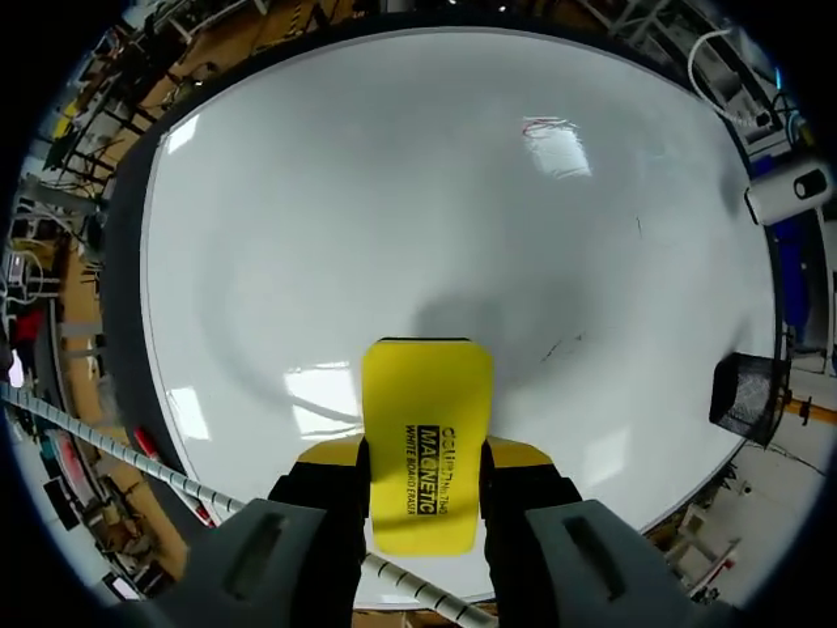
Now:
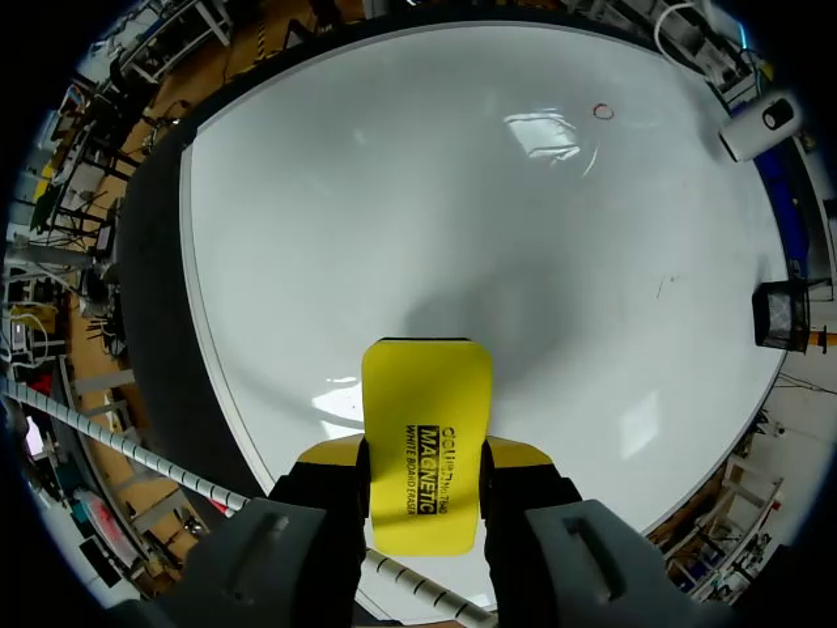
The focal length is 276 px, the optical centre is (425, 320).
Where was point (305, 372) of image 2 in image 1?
[199, 359]
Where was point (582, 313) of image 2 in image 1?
hidden
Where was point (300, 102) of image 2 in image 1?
[238, 119]
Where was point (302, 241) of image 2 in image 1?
[208, 254]
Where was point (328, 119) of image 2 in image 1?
[250, 140]
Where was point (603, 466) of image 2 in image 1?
hidden
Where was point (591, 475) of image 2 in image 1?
hidden
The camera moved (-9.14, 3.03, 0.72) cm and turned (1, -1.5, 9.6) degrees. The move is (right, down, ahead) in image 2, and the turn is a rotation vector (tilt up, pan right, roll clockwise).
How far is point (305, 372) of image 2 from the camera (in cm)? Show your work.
Match in image 1: (199, 359)
Lens distortion: too large to triangulate
Depth: about 16.0 cm
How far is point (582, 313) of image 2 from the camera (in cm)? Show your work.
Match in image 1: hidden, so can't triangulate
Depth: about 15.6 cm
